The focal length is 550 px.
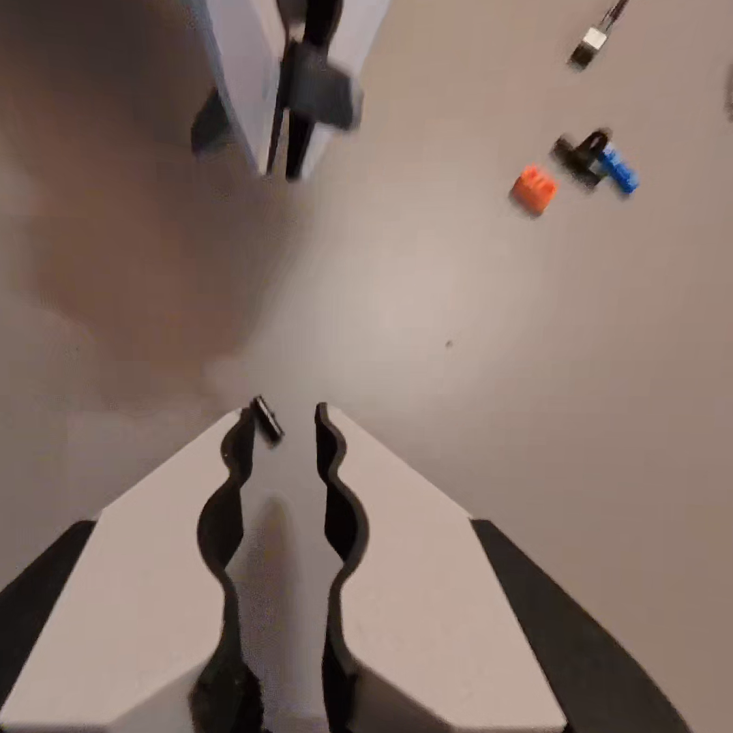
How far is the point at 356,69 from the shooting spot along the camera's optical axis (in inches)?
6.09

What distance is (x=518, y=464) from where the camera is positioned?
19.7cm

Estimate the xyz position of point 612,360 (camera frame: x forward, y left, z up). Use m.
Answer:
(0.222, -0.087, -0.002)

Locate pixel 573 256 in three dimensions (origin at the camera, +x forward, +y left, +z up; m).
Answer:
(0.237, -0.076, 0.037)

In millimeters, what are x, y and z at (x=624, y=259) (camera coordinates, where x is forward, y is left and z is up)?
(241, -96, 36)

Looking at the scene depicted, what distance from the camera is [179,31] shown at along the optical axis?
0.796 feet

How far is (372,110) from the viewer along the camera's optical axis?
246 millimetres

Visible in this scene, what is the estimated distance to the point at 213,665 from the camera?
62mm

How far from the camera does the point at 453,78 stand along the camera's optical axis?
261mm

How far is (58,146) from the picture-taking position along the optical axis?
210 mm

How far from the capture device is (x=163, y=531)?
0.083 meters

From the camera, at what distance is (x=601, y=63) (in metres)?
0.280
